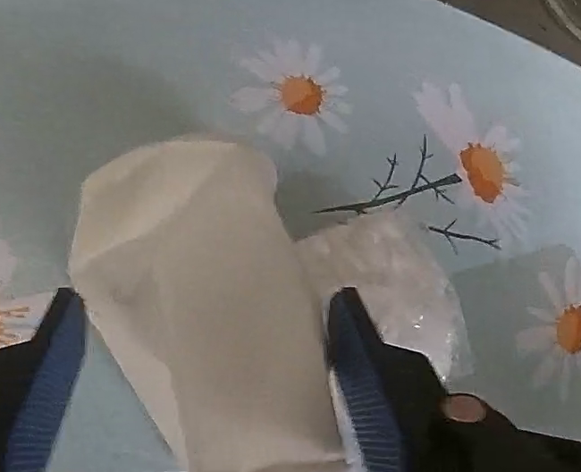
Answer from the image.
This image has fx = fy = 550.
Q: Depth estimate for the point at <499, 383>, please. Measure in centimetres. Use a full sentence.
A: The point at <499, 383> appears at a camera distance of 18.9 cm.
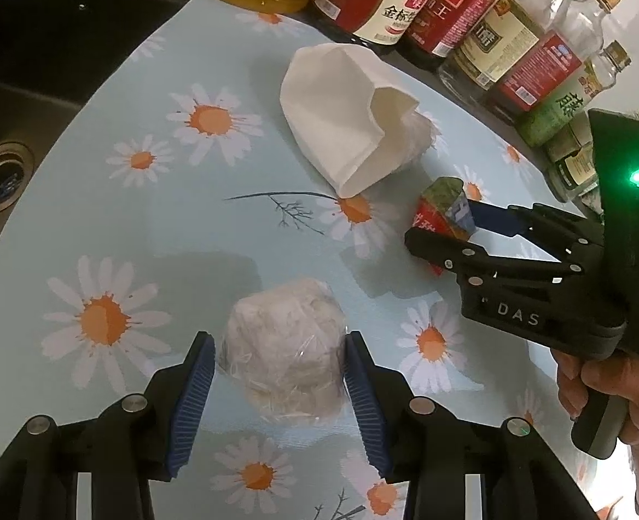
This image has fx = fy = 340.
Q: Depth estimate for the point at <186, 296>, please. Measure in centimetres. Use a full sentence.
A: The point at <186, 296> appears at a camera distance of 15.2 cm.
